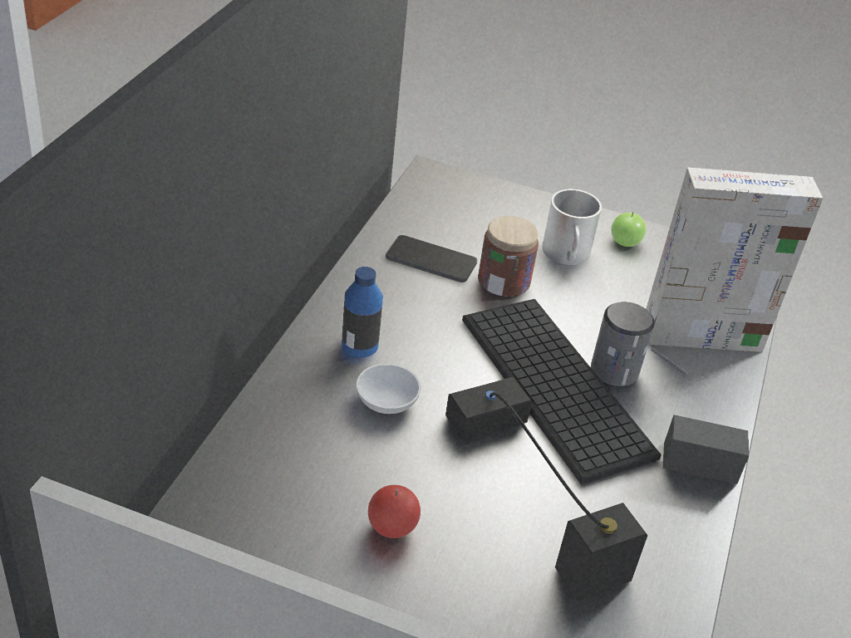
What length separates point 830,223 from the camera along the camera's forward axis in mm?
3220

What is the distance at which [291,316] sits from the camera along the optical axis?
1.85 meters

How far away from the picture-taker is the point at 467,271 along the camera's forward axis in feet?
6.01

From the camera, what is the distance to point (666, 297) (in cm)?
168.5

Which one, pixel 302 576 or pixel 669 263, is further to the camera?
pixel 669 263

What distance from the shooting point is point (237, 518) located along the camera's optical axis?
4.629 feet

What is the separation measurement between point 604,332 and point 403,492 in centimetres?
41.7

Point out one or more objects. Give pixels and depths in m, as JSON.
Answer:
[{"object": "can", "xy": [622, 343], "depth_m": 1.608}, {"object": "mug", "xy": [570, 231], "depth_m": 1.841}]

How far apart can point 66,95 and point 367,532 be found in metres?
2.37

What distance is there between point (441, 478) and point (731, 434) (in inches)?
15.82

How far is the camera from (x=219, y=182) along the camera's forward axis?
4.681 feet

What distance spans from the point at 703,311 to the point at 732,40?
2.67 meters

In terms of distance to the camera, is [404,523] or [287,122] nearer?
[404,523]

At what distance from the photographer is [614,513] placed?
1353 millimetres

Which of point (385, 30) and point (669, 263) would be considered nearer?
point (669, 263)

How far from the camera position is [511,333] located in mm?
1709

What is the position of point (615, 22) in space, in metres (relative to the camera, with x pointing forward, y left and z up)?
(4.099, -0.695, 1.084)

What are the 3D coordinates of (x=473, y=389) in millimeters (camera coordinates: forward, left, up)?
(1566, -67, -98)
